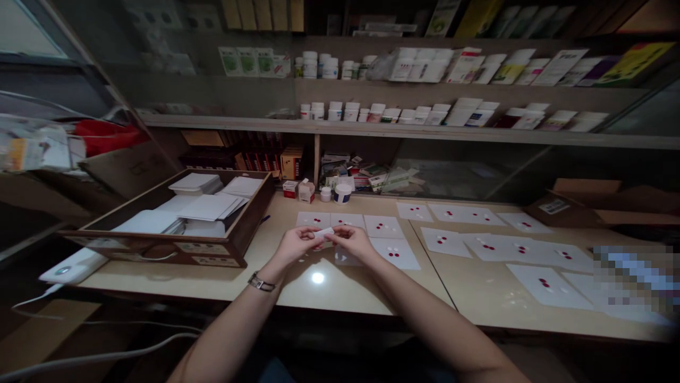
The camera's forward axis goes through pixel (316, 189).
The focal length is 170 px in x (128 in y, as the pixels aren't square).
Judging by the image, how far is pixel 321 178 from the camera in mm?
676

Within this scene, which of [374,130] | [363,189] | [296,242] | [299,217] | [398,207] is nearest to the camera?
[296,242]

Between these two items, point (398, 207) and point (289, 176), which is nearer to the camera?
point (398, 207)

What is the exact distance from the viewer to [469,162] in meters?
0.93

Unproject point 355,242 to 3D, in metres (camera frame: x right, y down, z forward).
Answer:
(0.077, 0.139, 0.334)

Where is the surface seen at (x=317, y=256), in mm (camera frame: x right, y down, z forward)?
(3, 212, 406)

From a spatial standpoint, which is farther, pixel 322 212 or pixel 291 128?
pixel 322 212

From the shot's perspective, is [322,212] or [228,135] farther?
[228,135]

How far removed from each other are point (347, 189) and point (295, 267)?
313mm

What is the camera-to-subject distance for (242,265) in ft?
1.22

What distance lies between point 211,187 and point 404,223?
2.068 ft

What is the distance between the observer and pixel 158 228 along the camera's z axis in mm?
374

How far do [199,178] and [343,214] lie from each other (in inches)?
19.35

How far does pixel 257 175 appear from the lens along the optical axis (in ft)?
1.88

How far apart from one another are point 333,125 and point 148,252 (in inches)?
21.47

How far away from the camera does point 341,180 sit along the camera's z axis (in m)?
0.63

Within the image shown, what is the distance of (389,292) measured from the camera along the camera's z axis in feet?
0.99

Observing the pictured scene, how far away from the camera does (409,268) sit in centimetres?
39.3

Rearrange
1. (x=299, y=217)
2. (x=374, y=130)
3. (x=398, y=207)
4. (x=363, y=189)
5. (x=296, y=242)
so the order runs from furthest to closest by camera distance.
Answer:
1. (x=363, y=189)
2. (x=398, y=207)
3. (x=299, y=217)
4. (x=374, y=130)
5. (x=296, y=242)

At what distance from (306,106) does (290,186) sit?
307mm

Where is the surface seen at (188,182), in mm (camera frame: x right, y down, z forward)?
(-396, -31, 520)

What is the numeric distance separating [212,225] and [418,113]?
63.7 centimetres

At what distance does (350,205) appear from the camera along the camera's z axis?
0.58m
